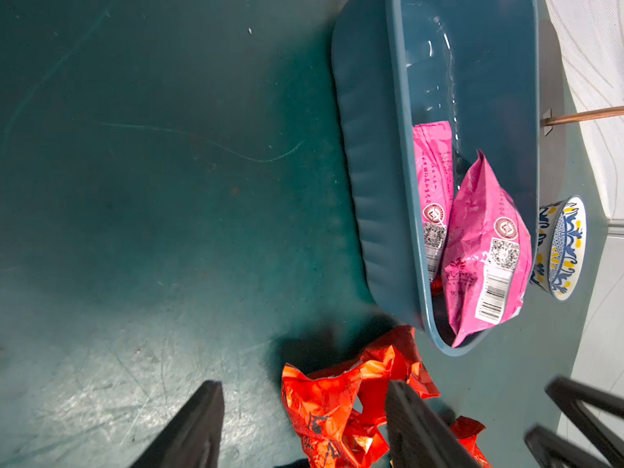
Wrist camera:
Prompt: State whether the small blue-patterned bowl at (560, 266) appears left or right of the gripper.
1) right
2) left
Response: 1

Prompt: Forward distance along the approach axis, fingertips to the small blue-patterned bowl?
1) 127 mm
2) 33 mm
3) 64 mm
4) 252 mm
Response: 4

